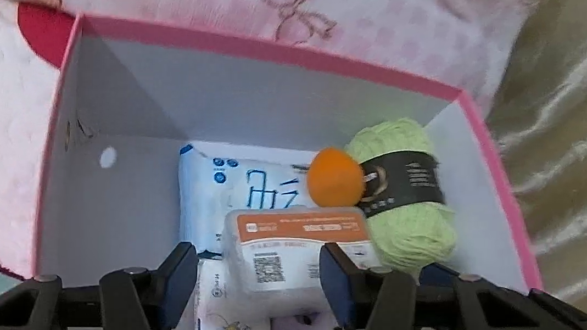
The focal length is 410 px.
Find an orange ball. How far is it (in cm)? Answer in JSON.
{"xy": [334, 180], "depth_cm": 27.2}
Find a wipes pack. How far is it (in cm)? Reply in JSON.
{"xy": [221, 182], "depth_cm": 26.5}
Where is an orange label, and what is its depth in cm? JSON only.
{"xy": [346, 227], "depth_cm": 23.9}
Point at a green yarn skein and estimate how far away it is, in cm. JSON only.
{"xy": [413, 237], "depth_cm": 25.6}
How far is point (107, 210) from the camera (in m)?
0.255
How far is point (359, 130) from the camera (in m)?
0.319
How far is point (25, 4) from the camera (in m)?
0.306
